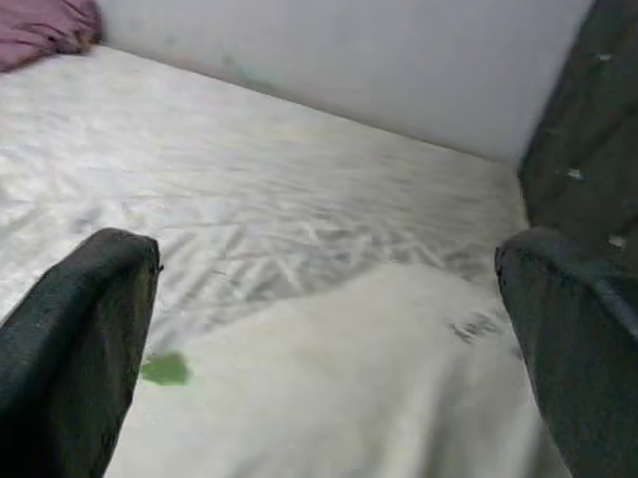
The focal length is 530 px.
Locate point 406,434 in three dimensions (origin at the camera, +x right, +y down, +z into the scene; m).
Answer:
(0.060, 0.136, 0.378)

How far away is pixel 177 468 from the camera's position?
13.12 inches

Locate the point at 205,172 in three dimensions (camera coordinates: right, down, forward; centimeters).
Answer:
(-21.6, -12.7, 99.0)

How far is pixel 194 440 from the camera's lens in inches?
13.80

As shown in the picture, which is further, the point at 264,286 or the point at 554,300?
the point at 264,286

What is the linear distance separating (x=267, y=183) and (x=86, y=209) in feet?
1.115

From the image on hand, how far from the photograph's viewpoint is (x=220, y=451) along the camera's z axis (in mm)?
343

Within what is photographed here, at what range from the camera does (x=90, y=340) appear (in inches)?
2.69

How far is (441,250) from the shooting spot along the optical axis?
3.102 feet

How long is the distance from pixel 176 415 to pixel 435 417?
18.7cm

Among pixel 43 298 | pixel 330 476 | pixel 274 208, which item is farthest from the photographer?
pixel 274 208

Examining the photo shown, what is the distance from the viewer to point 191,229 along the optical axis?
82.8 cm

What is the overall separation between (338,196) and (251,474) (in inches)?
29.11

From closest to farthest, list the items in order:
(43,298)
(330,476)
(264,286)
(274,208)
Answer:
(43,298), (330,476), (264,286), (274,208)

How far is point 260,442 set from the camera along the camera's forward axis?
35.2cm

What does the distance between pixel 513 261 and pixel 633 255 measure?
647mm

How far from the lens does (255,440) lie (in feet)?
1.152

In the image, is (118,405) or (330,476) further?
(330,476)

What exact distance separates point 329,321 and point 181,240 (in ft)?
1.270

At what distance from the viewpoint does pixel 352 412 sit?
384 mm

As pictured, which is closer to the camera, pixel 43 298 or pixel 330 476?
pixel 43 298

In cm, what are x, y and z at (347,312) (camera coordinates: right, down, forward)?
(2.6, 6.9, 50.5)

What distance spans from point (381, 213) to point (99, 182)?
0.513 m
